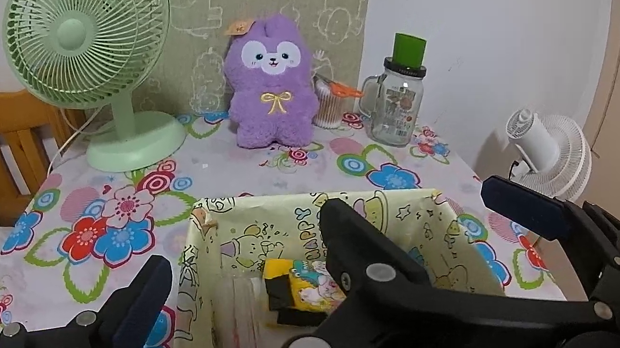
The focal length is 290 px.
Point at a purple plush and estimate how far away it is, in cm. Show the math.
Position in the image: (268, 63)
Endpoints: (232, 87), (310, 78)
Size in pixels = sqrt((310 - 232)^2 + (87 - 78)^2) = 79 px
Real size: about 12.2 cm
Depth = focal length * real size / size in pixels = 290 * 12.2 / 79 = 44.8 cm
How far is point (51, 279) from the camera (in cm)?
23.0
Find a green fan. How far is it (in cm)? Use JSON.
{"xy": [86, 21], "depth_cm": 22.3}
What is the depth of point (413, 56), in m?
0.38
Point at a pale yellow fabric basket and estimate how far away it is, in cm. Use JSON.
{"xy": [270, 226], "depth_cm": 21.0}
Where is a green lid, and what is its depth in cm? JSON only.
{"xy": [408, 49], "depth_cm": 37.9}
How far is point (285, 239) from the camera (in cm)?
21.8
